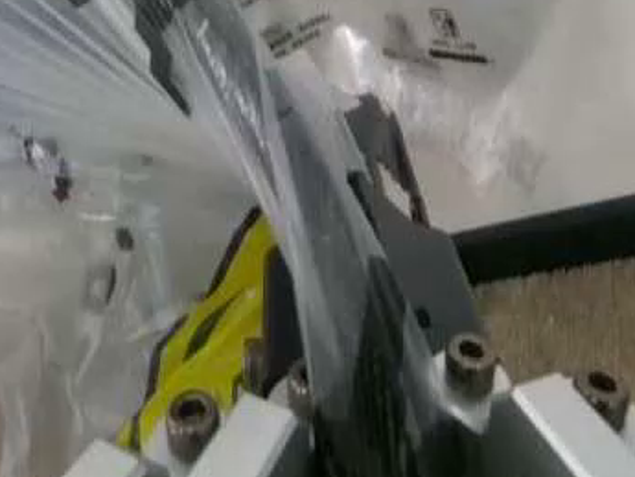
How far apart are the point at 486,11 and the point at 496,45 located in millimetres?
16

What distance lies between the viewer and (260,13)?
393 millimetres

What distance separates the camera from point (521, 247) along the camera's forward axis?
0.515m

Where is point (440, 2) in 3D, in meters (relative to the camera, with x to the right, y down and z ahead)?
(0.062, -0.090, 0.304)

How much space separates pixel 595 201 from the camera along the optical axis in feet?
1.569

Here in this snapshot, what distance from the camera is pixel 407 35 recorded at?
0.342 meters

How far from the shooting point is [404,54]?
1.164 feet

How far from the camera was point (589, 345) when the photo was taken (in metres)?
0.483

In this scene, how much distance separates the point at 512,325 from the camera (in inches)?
20.46

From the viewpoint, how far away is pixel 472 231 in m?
0.519

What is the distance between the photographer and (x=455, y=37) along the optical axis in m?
0.315

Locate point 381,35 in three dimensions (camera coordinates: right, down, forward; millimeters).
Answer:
(38, -91, 359)

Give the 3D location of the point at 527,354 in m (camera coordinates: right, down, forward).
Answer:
(0.171, 0.071, 0.503)
